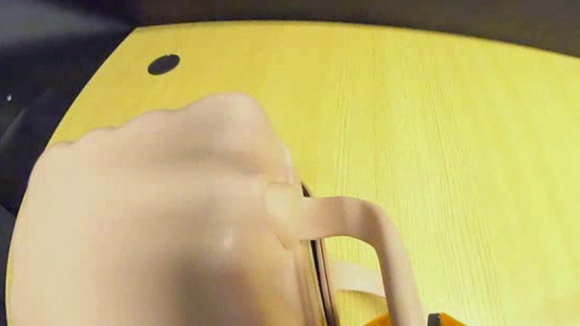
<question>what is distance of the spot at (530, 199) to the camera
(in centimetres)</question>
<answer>32.4</answer>
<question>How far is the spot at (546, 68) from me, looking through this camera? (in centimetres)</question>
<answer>45.8</answer>
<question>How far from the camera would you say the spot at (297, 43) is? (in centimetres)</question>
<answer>52.1</answer>
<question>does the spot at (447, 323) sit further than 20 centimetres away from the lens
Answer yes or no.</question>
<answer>No.</answer>
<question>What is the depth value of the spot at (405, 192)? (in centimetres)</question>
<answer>35.3</answer>
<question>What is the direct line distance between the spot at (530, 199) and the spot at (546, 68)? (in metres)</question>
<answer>0.325</answer>
